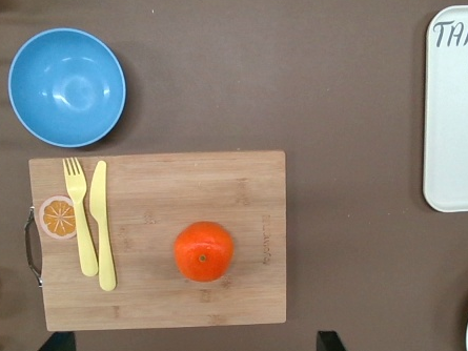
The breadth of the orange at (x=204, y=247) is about 7.1 centimetres.
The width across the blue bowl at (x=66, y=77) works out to 13.2 centimetres.
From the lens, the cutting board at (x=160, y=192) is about 53.3 centimetres away.
